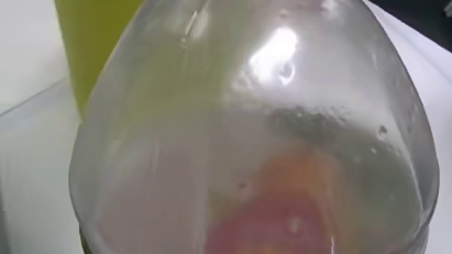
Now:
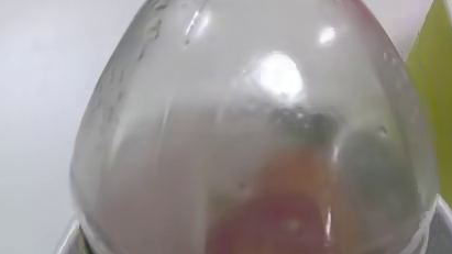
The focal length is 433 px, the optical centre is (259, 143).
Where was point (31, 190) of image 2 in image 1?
out of view
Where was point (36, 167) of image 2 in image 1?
out of view
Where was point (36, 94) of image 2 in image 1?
out of view
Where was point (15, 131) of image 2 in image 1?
out of view
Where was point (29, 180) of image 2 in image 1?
out of view
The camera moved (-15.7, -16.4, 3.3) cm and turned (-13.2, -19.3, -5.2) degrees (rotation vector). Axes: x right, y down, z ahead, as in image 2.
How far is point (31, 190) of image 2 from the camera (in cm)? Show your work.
In image 1: out of view, so can't triangulate
Estimated depth ≈ 37.7 cm
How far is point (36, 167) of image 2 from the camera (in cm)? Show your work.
In image 1: out of view, so can't triangulate
Estimated depth ≈ 38.5 cm
